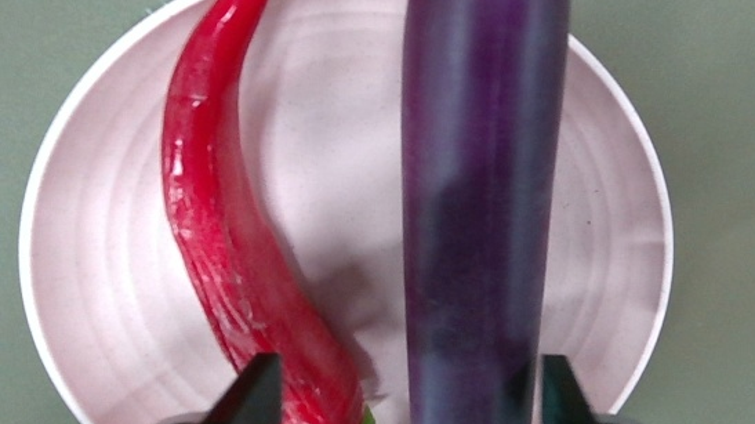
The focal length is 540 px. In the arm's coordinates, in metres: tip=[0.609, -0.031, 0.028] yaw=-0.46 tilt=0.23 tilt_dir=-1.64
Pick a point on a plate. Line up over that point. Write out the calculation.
Plate: pixel (133, 359)
Spot straight below the gripper: (412, 374)
Gap right in the picture ≈ -0.091 m
Gap up in the picture ≈ 0.001 m
Picture right, in the arm's axes = (cos(yaw), sin(yaw)) = (cos(-0.46), sin(-0.46)) = (0.896, -0.444)
Picture up, in the arm's axes = (-sin(yaw), cos(yaw)) = (0.444, 0.896)
Move = gap right × picture right + gap up × picture up = -0.091 × (0.896, -0.444) + 0.001 × (0.444, 0.896) = (-0.081, 0.041) m
Target = tip + move = (0.609, -0.031) + (-0.081, 0.041) = (0.528, 0.010) m
Distance to move = √((-0.081)² + 0.041²) = 0.091 m
Lined up to begin with (within 0.02 m)? 0.091 ≥ 0.02, so no
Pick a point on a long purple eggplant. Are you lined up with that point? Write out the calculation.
Long purple eggplant: pixel (489, 3)
Spot straight below the gripper: (412, 374)
Gap right in the picture ≈ 0.020 m
Gap up in the picture ≈ 0.109 m
Picture right, in the arm's axes = (cos(yaw), sin(yaw)) = (cos(-0.46), sin(-0.46)) = (0.896, -0.444)
Picture up, in the arm's axes = (-sin(yaw), cos(yaw)) = (0.444, 0.896)
Move = gap right × picture right + gap up × picture up = 0.020 × (0.896, -0.444) + 0.109 × (0.444, 0.896) = (0.066, 0.089) m
Target = tip + move = (0.609, -0.031) + (0.066, 0.089) = (0.675, 0.058) m
Distance to move = √(0.066² + 0.089²) = 0.111 m
Lined up (within 0.02 m)? 0.111 ≥ 0.02, so no
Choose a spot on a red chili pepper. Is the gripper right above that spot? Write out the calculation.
Red chili pepper: pixel (256, 307)
Spot straight below the gripper: (412, 374)
Gap right in the picture ≈ -0.046 m
Gap up in the picture ≈ 0.024 m
Picture right, in the arm's axes = (cos(yaw), sin(yaw)) = (cos(-0.46), sin(-0.46)) = (0.896, -0.444)
Picture up, in the arm's axes = (-sin(yaw), cos(yaw)) = (0.444, 0.896)
Move = gap right × picture right + gap up × picture up = -0.046 × (0.896, -0.444) + 0.024 × (0.444, 0.896) = (-0.031, 0.042) m
Target = tip + move = (0.609, -0.031) + (-0.031, 0.042) = (0.578, 0.011) m
Distance to move = √((-0.031)² + 0.042²) = 0.052 m
Lined up (within 0.02 m)? 0.052 ≥ 0.02, so no
